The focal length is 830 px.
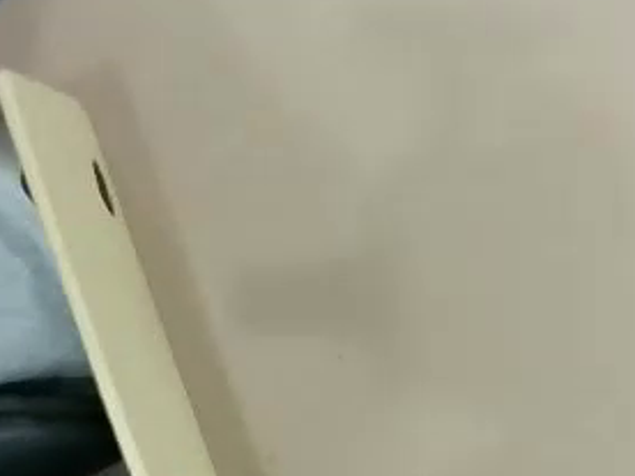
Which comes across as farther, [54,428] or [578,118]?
[578,118]

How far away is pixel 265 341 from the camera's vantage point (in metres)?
0.391

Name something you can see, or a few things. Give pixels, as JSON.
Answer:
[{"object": "box wall", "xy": [143, 403]}]

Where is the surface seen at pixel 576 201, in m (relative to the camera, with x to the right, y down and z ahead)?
(0.126, -0.020, 0.393)

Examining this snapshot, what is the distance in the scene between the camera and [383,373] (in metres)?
0.393

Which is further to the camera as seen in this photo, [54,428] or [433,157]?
[433,157]

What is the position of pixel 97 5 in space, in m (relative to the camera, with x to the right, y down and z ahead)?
(-0.103, -0.114, 0.382)

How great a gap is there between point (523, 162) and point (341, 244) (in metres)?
0.096

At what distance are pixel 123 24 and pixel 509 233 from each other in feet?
0.684

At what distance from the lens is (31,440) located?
321 mm

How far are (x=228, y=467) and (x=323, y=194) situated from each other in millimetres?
140

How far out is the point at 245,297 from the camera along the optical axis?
39.0 cm

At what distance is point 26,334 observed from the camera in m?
0.312

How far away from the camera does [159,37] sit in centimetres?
38.4

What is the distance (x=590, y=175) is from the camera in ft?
1.286

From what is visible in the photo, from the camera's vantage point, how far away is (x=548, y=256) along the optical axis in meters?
0.393
